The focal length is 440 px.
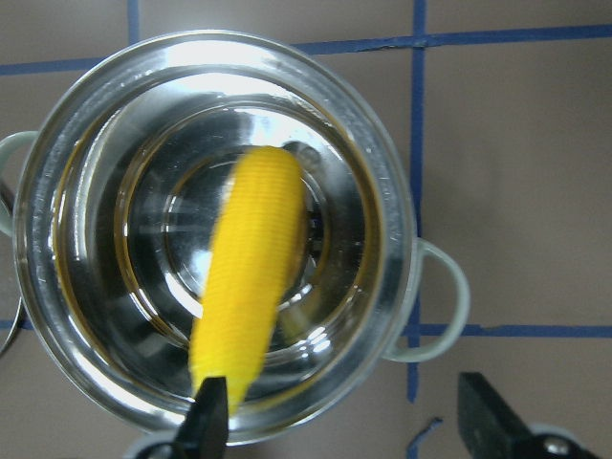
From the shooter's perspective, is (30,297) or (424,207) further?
(424,207)

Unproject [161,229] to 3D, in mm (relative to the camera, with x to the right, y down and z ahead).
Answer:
(-115, -2, 348)

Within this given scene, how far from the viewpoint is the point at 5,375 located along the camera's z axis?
42.8 cm

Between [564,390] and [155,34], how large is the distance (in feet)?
1.509

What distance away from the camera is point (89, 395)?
270mm

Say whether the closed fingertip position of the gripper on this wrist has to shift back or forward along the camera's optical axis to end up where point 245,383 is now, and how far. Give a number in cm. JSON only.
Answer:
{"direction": "forward", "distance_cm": 7.9}

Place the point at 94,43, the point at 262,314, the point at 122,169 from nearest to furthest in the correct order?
the point at 262,314 < the point at 122,169 < the point at 94,43

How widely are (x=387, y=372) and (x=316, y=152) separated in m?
0.201

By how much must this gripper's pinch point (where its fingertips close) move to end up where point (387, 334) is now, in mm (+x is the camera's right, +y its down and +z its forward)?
(32, -2, 82)

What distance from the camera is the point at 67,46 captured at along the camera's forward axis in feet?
1.296

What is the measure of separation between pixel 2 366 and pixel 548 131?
0.537 metres

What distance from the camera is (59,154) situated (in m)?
0.267

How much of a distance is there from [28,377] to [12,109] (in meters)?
0.254

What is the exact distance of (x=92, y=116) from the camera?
26.5cm

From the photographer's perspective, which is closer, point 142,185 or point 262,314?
point 262,314

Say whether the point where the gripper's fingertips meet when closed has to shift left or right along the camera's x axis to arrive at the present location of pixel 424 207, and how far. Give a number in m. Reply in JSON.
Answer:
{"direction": "right", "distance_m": 0.085}

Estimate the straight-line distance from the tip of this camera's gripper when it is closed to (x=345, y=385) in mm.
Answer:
96

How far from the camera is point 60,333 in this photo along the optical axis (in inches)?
10.72

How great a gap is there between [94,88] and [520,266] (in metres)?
0.337

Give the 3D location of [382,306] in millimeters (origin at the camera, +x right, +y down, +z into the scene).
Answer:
(42, 42, 247)

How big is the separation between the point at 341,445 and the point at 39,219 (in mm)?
302

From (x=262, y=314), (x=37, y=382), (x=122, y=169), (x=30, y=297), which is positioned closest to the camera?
(x=262, y=314)

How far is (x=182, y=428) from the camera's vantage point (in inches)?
4.60

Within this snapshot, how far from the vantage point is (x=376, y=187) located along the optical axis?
9.60 inches

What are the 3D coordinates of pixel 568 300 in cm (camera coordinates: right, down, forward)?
(21.3, 5.7, 36.1)

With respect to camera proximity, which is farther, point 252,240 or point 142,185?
point 142,185

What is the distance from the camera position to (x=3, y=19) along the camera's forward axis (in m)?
0.400
